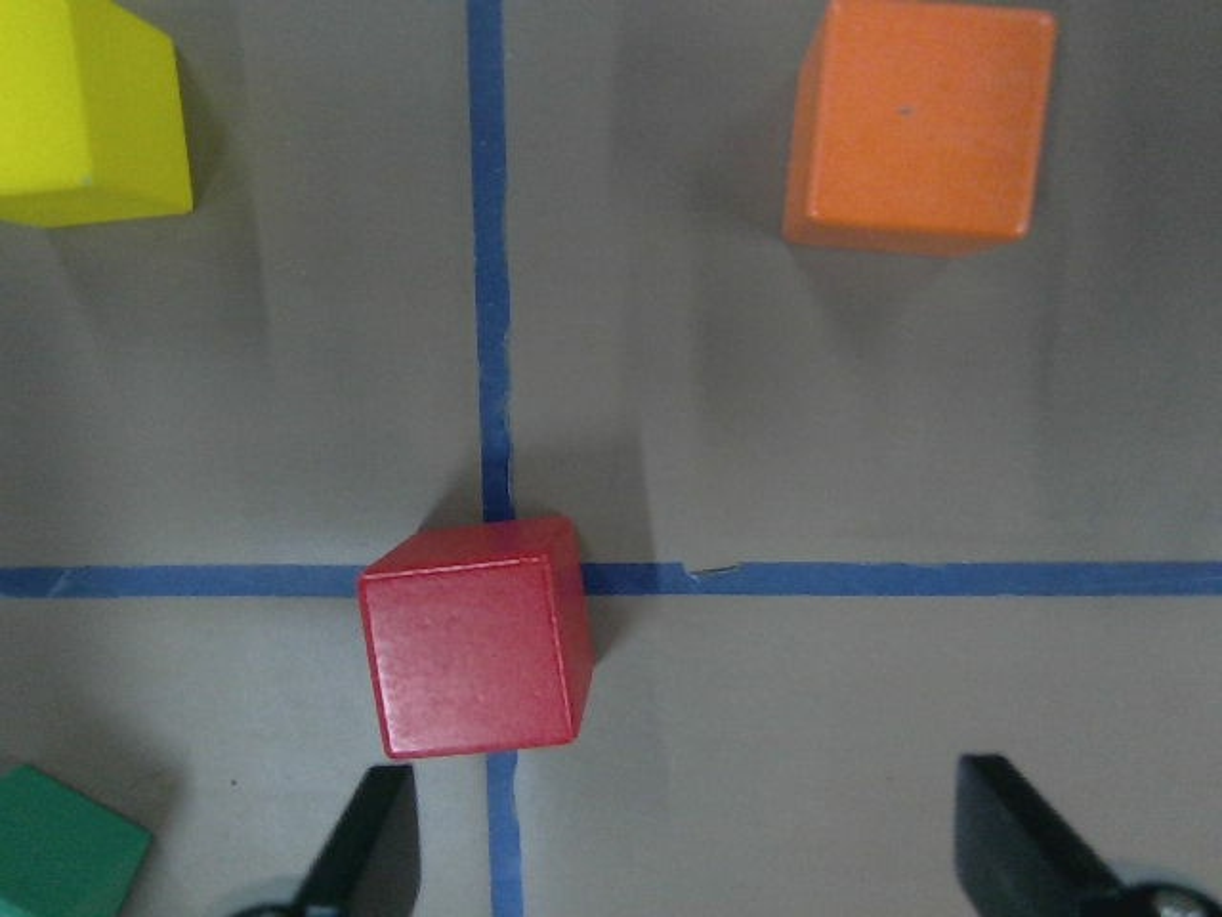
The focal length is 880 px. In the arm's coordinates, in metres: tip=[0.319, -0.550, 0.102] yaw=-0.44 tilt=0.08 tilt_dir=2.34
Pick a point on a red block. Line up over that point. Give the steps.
Red block: at (478, 625)
Where the gripper would land: (683, 633)
Gap right in the image ≈ -0.050 m
Gap up in the image ≈ 0.014 m
Image right, in the arm's axes = (cos(yaw), sin(yaw)) = (cos(-0.44), sin(-0.44)) = (0.905, -0.426)
Image up, in the arm's axes = (-sin(yaw), cos(yaw)) = (0.426, 0.905)
Move = gap right * image right + gap up * image up = -0.050 * (0.905, -0.426) + 0.014 * (0.426, 0.905) = (-0.039, 0.034) m
New position = tip + move = (0.319, -0.550) + (-0.039, 0.034) = (0.280, -0.516) m
Distance to move = sqrt((-0.039)^2 + 0.034^2) = 0.052 m
Lined up before the move (within 0.02 m)? 0.052 >= 0.02, so no
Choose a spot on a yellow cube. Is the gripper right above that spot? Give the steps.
Yellow cube: at (90, 106)
Where the gripper would land: (683, 633)
Gap right in the image ≈ -0.139 m
Gap up in the image ≈ 0.139 m
Image right, in the arm's axes = (cos(yaw), sin(yaw)) = (cos(-0.44), sin(-0.44)) = (0.905, -0.426)
Image up, in the arm's axes = (-sin(yaw), cos(yaw)) = (0.426, 0.905)
Move = gap right * image right + gap up * image up = -0.139 * (0.905, -0.426) + 0.139 * (0.426, 0.905) = (-0.067, 0.185) m
New position = tip + move = (0.319, -0.550) + (-0.067, 0.185) = (0.252, -0.365) m
Distance to move = sqrt((-0.067)^2 + 0.185^2) = 0.197 m
Lined up (within 0.02 m)? 0.197 >= 0.02, so no
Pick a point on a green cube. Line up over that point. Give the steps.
Green cube: at (69, 854)
Where the gripper would land: (683, 633)
Gap right in the image ≈ -0.181 m
Gap up in the image ≈ -0.063 m
Image right, in the arm's axes = (cos(yaw), sin(yaw)) = (cos(-0.44), sin(-0.44)) = (0.905, -0.426)
Image up, in the arm's axes = (-sin(yaw), cos(yaw)) = (0.426, 0.905)
Move = gap right * image right + gap up * image up = -0.181 * (0.905, -0.426) + (-0.063) * (0.426, 0.905) = (-0.191, 0.020) m
New position = tip + move = (0.319, -0.550) + (-0.191, 0.020) = (0.128, -0.530) m
Distance to move = sqrt((-0.191)^2 + 0.020^2) = 0.192 m
Lined up before the move (within 0.02 m)? 0.192 >= 0.02, so no
